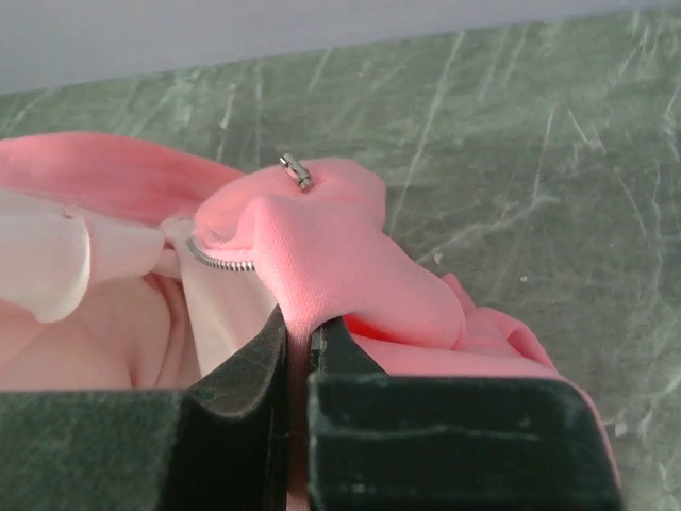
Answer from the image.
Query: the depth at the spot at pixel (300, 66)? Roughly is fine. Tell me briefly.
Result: Around 54cm.
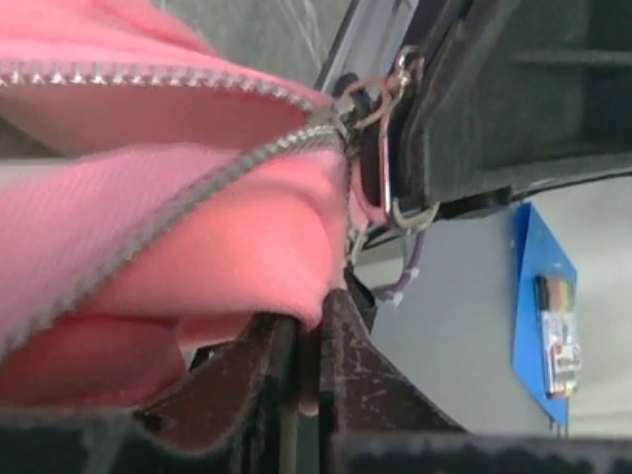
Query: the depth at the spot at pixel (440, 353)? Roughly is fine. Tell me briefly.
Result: Around 57cm.
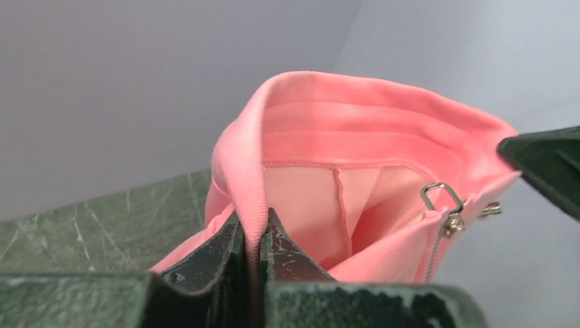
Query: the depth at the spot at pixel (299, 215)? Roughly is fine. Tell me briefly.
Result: Around 22cm.
